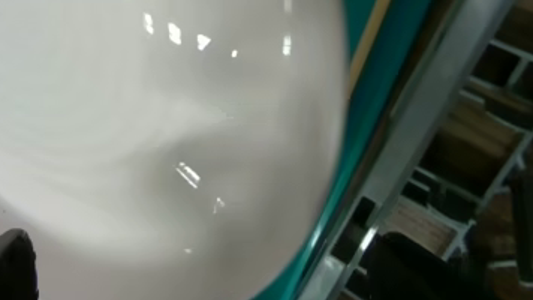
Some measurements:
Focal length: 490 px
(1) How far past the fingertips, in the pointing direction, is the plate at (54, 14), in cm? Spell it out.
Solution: five centimetres
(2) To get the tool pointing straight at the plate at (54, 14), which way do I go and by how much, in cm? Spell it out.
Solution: left: four centimetres; up: three centimetres
